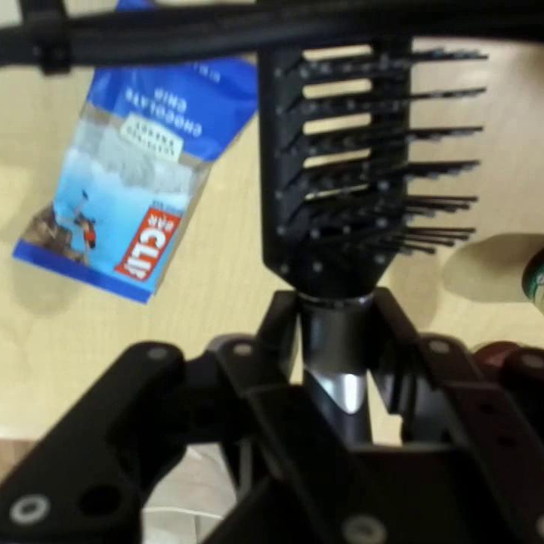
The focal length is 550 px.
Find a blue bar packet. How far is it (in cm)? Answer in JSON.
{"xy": [143, 180], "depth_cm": 26.8}
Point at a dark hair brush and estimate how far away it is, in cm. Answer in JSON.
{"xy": [329, 264], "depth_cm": 14.5}
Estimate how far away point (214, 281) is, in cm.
31.9
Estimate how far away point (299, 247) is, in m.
0.142
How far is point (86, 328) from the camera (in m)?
0.335
